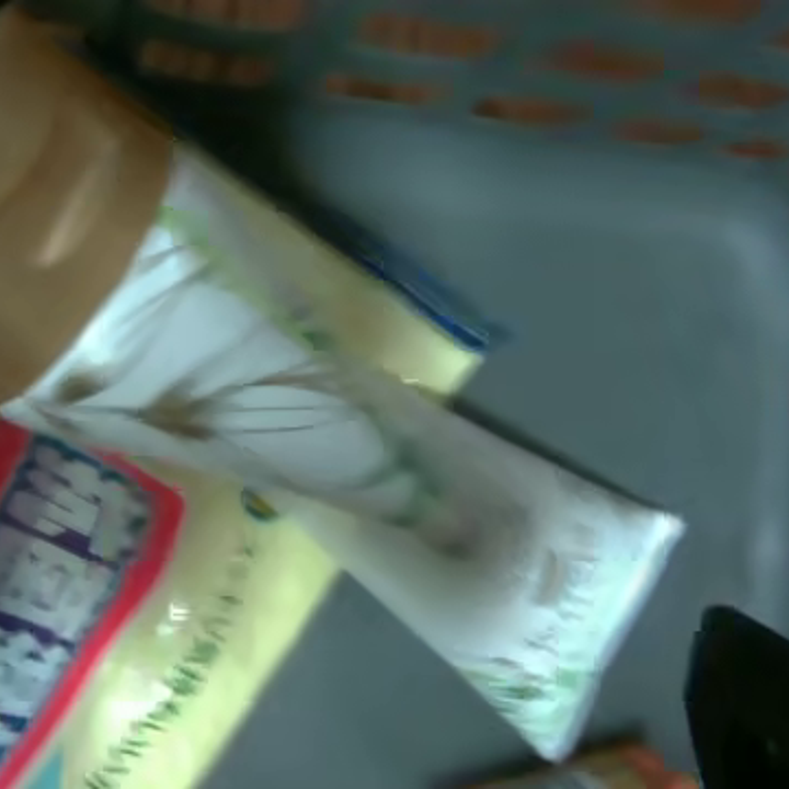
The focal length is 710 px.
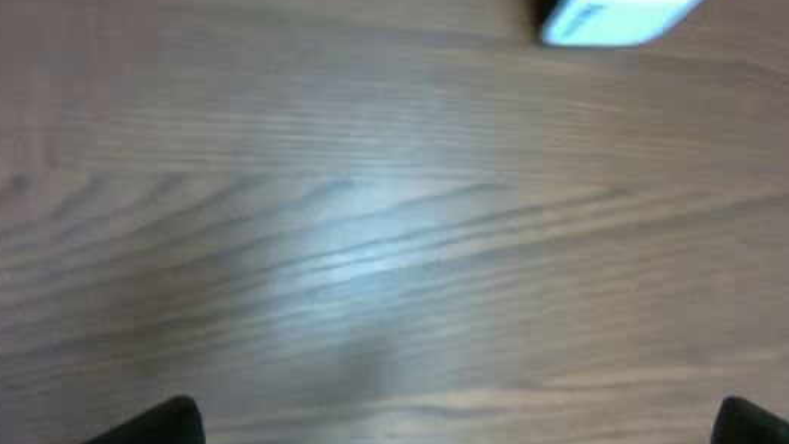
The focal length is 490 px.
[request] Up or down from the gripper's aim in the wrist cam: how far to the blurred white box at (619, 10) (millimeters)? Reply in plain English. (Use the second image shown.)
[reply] 73 mm up relative to the gripper axis.
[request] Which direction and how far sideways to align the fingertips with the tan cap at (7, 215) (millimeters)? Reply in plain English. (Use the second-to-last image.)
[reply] It's 40 mm to the left.
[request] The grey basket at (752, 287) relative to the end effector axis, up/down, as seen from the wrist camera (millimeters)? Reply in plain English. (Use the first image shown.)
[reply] Around 7 mm up, I think.
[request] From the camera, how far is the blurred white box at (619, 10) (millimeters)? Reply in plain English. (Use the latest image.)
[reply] That's 279 mm.
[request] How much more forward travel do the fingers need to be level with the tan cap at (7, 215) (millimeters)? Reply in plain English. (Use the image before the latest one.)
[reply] Something like 25 mm.
